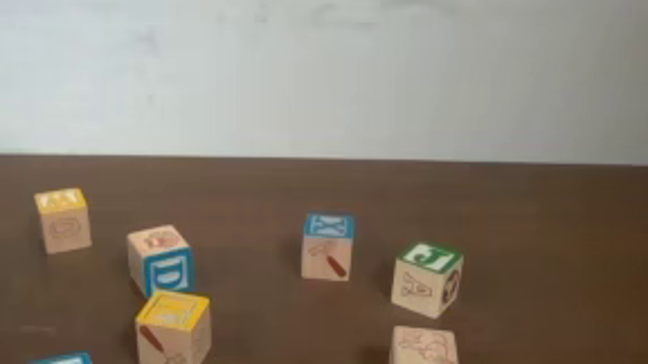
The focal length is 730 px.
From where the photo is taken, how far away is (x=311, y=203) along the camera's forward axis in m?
0.557

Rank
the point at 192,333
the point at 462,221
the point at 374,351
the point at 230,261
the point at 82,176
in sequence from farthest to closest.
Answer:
the point at 82,176
the point at 462,221
the point at 230,261
the point at 374,351
the point at 192,333

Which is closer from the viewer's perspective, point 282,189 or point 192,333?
point 192,333

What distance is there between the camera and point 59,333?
39.2cm

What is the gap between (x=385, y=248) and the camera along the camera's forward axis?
500mm

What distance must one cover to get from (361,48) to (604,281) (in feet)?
0.848

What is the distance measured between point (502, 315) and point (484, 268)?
0.053 metres

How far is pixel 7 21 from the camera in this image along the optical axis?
22.32 inches

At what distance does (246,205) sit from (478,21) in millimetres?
235

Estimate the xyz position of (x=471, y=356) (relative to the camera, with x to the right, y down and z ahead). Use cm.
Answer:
(8.0, 9.5, 39.8)

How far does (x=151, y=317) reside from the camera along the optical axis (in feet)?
1.176

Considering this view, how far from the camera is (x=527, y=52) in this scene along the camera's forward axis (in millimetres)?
614

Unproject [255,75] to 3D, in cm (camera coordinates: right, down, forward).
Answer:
(-5.7, -8.6, 60.4)

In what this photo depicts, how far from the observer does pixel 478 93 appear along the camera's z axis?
24.61 inches

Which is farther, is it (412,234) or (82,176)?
(82,176)

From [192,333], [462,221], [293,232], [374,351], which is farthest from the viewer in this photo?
[462,221]

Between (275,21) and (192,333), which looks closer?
(192,333)

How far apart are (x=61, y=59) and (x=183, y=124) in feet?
0.362

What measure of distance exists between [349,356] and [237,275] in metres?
0.103

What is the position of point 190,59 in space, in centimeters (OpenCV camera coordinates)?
(-10.9, -9.8, 59.3)

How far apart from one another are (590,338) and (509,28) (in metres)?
0.278

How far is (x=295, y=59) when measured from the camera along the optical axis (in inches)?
23.62

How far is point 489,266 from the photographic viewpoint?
19.16 inches
